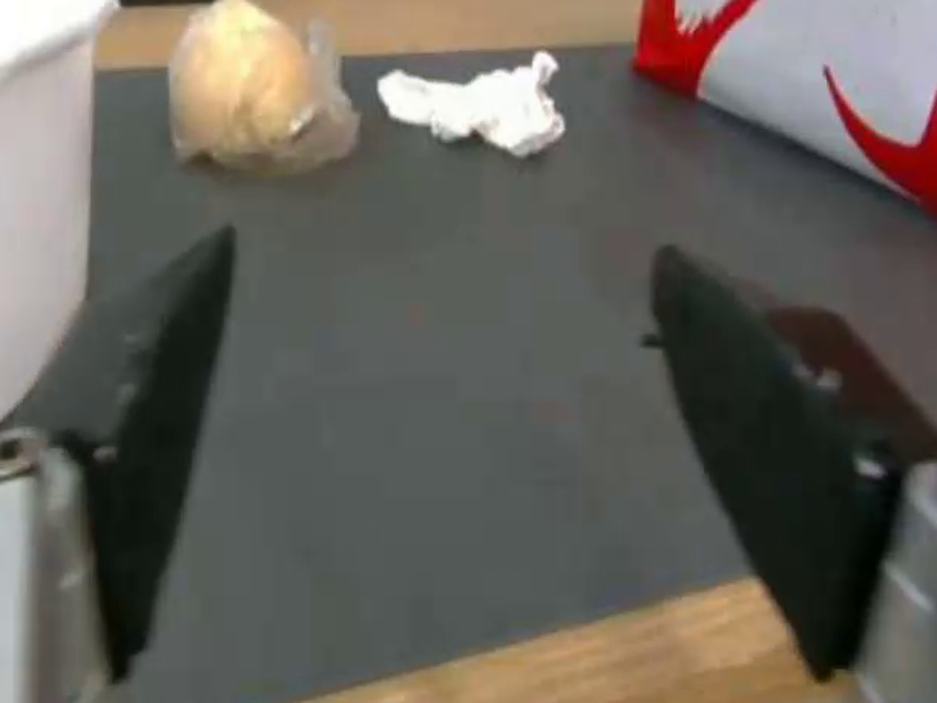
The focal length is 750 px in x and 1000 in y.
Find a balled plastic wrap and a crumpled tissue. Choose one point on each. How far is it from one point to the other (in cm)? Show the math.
Balled plastic wrap: pixel (253, 95), depth ≈ 37.4 cm
Crumpled tissue: pixel (477, 105), depth ≈ 41.9 cm
Offset across the image ≈ 11.8 cm
Depth offset = 41.9 - 37.4 = 4.5 cm
Distance = √(offset across the image² + depth offset²) = √(11.8² + 4.5²) = 12.6 cm
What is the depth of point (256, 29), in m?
0.38
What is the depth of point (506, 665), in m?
0.18
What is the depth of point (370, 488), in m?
0.22
